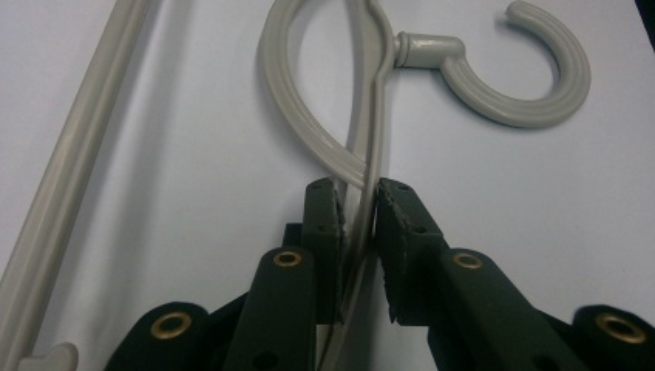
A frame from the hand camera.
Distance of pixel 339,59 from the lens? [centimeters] 13.8 cm
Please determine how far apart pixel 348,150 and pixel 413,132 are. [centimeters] 3.2 cm
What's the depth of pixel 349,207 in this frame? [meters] 0.098 m
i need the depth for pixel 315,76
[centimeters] 13.5 cm
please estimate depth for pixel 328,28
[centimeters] 14.9 cm
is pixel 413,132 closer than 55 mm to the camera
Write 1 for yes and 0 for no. 0
